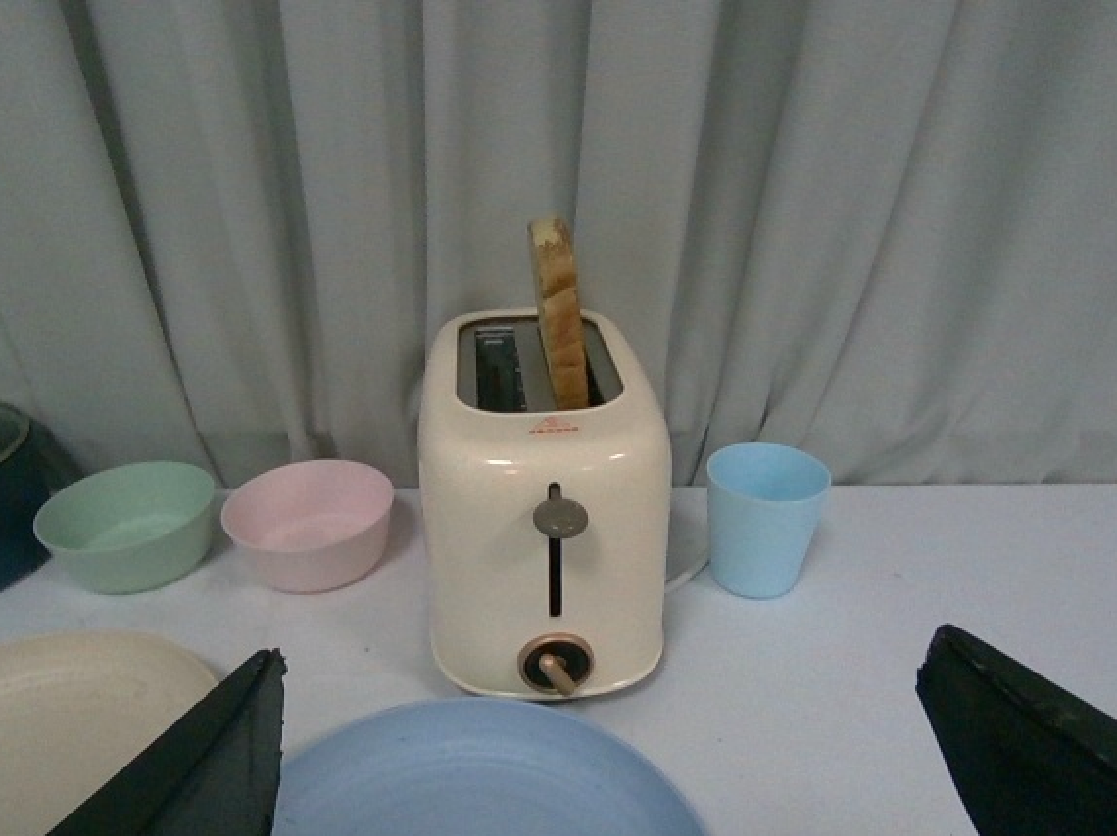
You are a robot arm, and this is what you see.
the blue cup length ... 4.1 inches
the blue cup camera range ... 18.8 inches
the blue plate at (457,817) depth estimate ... 14.5 inches
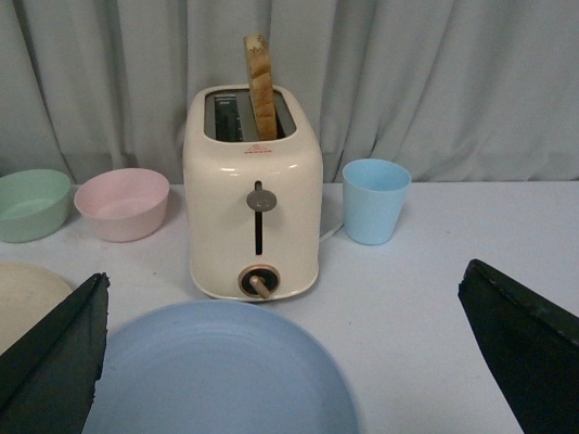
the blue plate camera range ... 14.5 inches
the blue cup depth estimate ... 19.4 inches
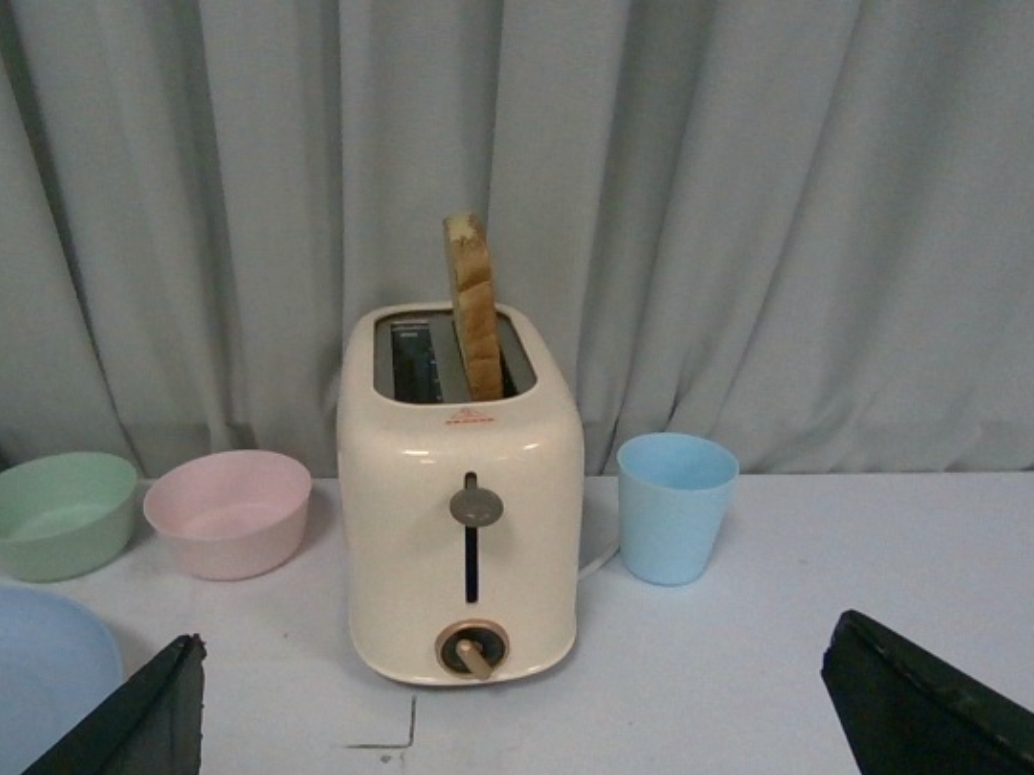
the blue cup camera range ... 19.0 inches
